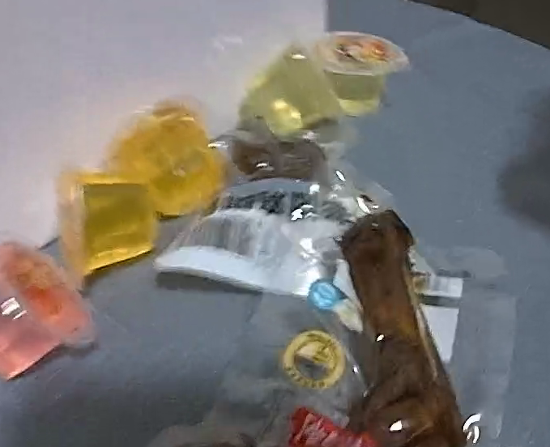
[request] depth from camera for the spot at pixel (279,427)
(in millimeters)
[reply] Roughly 120 mm.
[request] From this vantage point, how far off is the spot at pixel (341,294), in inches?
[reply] Roughly 5.9 in.
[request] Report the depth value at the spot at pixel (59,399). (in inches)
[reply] Roughly 5.6 in.
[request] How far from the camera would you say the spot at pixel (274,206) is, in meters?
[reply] Roughly 0.173 m.
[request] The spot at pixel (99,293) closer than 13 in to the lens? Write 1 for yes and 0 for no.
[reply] 1
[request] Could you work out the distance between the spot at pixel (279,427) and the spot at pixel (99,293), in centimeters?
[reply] Roughly 8.7 cm.
